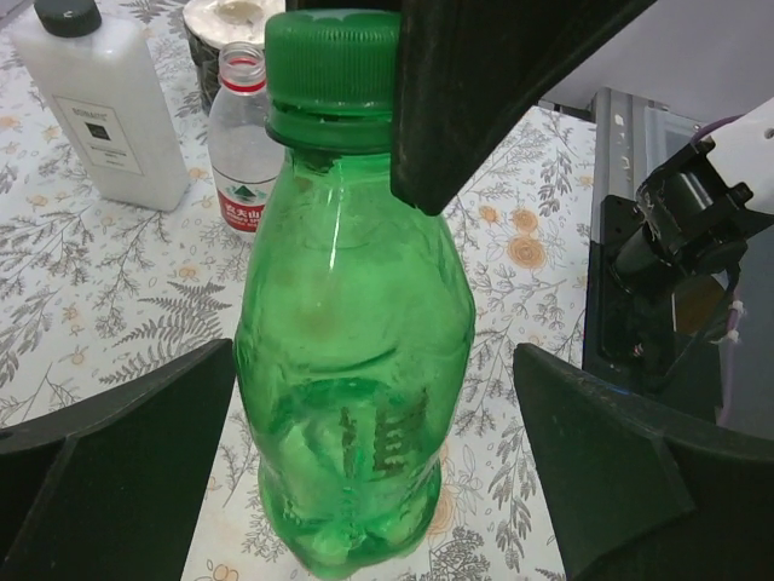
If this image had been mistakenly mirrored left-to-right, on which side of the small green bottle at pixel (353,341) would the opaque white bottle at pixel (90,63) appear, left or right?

Right

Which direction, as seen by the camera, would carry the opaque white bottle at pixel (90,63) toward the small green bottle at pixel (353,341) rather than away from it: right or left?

Right

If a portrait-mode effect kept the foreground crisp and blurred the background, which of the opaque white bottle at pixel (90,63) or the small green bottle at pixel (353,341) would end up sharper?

The small green bottle

